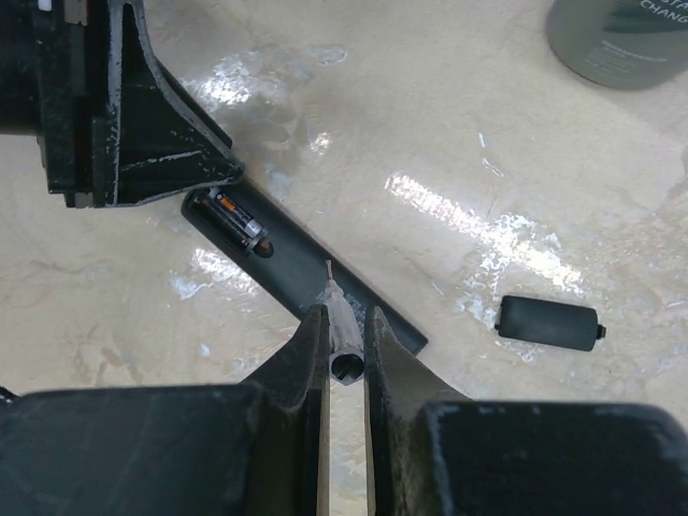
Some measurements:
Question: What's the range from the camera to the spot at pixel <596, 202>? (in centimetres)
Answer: 26.3

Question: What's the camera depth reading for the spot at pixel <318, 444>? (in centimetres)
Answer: 8.0

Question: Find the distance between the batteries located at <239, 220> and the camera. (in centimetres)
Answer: 27.1

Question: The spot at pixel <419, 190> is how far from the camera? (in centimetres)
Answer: 27.6

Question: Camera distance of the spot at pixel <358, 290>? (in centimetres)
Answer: 26.9

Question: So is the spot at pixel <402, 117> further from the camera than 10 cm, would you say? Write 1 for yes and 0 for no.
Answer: 1

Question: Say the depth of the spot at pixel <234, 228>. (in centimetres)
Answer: 27.2

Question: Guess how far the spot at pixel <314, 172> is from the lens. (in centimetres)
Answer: 28.3

